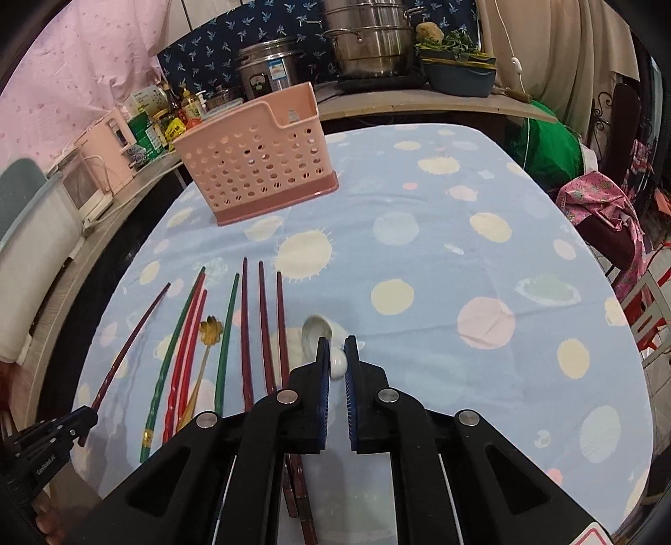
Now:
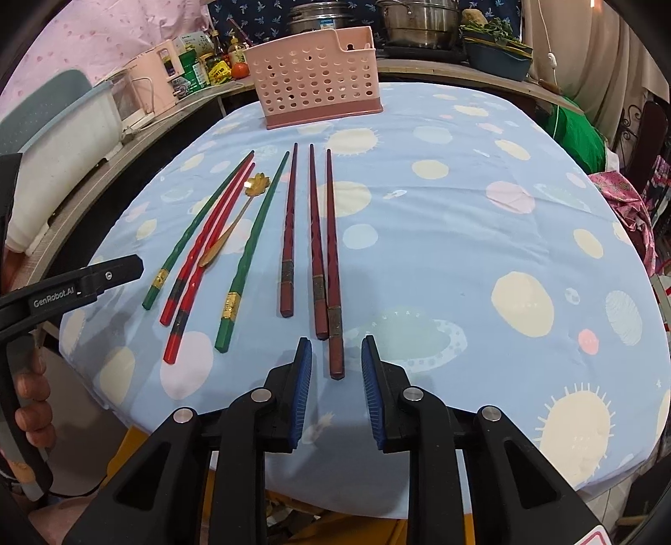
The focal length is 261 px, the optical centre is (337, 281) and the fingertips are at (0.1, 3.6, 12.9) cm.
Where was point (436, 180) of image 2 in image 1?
[400, 317]
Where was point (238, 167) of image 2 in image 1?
[191, 294]
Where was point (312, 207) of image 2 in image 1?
[266, 374]
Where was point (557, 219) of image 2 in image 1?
[539, 337]
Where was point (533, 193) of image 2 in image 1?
[514, 304]
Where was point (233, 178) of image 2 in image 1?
[188, 312]
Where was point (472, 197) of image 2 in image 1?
[440, 339]
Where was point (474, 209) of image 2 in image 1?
[443, 359]
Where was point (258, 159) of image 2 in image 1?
[209, 282]
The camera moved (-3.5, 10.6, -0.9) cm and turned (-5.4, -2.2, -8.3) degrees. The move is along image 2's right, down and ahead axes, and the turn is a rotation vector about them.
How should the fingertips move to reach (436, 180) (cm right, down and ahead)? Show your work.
Match in image 1: (400, 317)
Lens distortion: too large to triangulate
Depth ≈ 20.6 cm
Right of the camera ≈ 8.8 cm
Down from the camera ≈ -8.9 cm
Offset = (right, down, depth) - fingertips = (8.8, -8.9, 20.6) - (0.1, 3.6, 12.9) = (8.7, -12.5, 7.7) cm
If I closed now, would that point be between the fingertips? no
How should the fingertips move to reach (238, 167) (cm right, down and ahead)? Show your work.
Match in image 1: (191, 294)
Lens distortion: too large to triangulate
Depth ≈ 28.0 cm
Right of the camera ≈ -12.1 cm
Down from the camera ≈ -14.1 cm
Offset = (right, down, depth) - fingertips = (-12.1, -14.1, 28.0) - (0.1, 3.6, 12.9) = (-12.2, -17.7, 15.1) cm
If I closed now, would that point be between the fingertips? no
